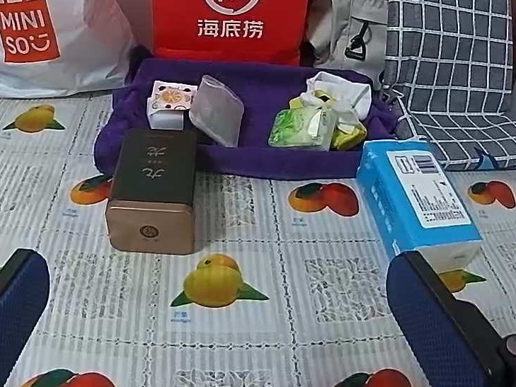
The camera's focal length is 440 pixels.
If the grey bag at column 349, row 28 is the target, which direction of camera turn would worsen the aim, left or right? left
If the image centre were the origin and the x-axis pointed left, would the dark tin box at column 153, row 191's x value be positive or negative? positive
